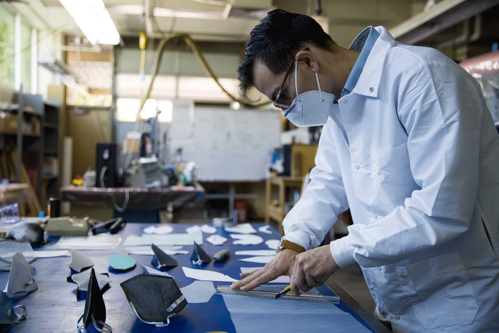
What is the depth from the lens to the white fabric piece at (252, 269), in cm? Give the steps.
Edge pixels: (242, 266), (289, 283)
Actual size across the view ≈ 15.0 cm
Size in the image = √((289 − 242)² + (283 − 266)²) = 50 px
Focal length ≈ 350 px
Distance from the camera = focal length × actual size ÷ size in the image = 350 × 15.0 ÷ 50 = 105.0 cm
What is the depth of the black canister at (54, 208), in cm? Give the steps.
Edge pixels: (53, 197), (53, 217)
Actual size across the view ≈ 9.3 cm
Size in the image = 217 − 197 = 20 px
Distance from the camera = focal length × actual size ÷ size in the image = 350 × 9.3 ÷ 20 = 162.8 cm
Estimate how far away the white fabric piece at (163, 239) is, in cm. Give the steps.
Edge pixels: (124, 241), (202, 238)
Actual size across the view ≈ 32.1 cm
Size in the image = √((202 − 124)² + (241 − 238)²) = 78 px
Distance from the camera = focal length × actual size ÷ size in the image = 350 × 32.1 ÷ 78 = 144.0 cm
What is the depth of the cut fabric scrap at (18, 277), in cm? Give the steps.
Edge pixels: (19, 252), (19, 297)
Actual size across the view ≈ 10.8 cm
Size in the image = 297 − 252 = 45 px
Distance from the camera = focal length × actual size ÷ size in the image = 350 × 10.8 ÷ 45 = 84.0 cm
